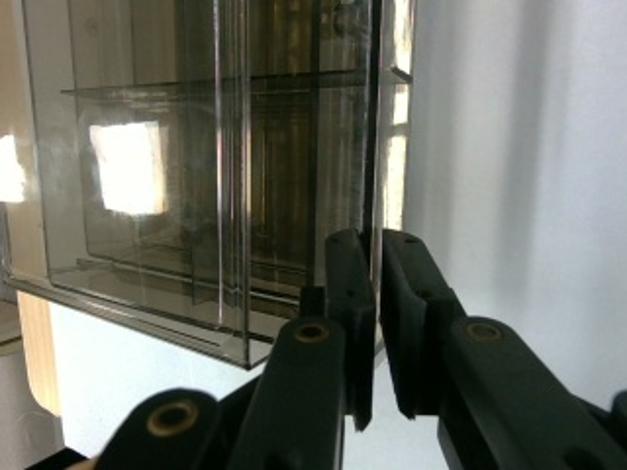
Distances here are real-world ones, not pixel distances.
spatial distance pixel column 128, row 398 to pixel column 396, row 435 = 21.6 centimetres
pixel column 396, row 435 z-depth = 21.3 centimetres
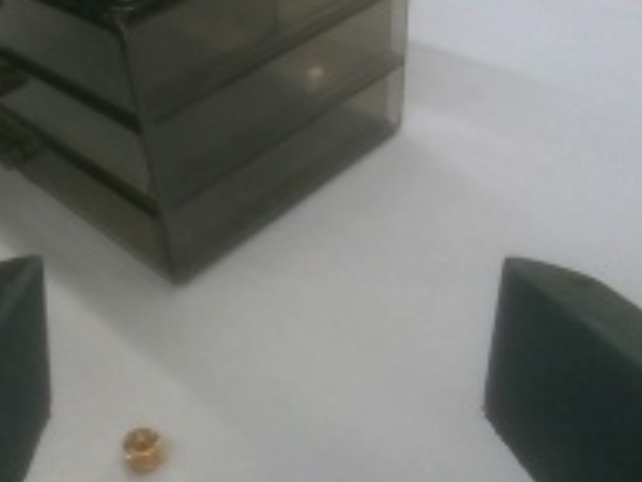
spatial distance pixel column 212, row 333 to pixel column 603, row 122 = 19.8 centimetres
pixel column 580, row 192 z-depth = 30.2 centimetres
